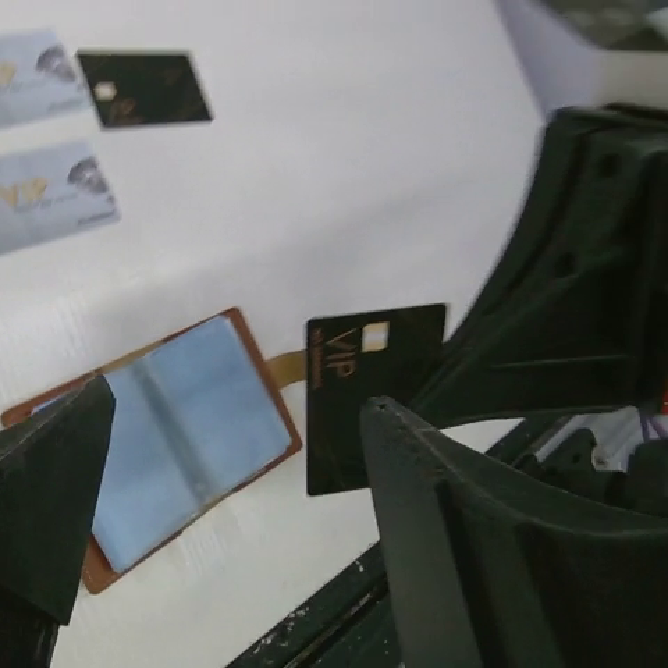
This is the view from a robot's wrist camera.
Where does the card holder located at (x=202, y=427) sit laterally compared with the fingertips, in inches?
left 1.1 inches
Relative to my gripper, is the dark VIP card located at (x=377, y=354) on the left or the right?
right
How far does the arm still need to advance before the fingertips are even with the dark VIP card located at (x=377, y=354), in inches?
~1.8 inches
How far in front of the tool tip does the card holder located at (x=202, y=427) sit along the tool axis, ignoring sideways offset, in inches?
~3.4 inches
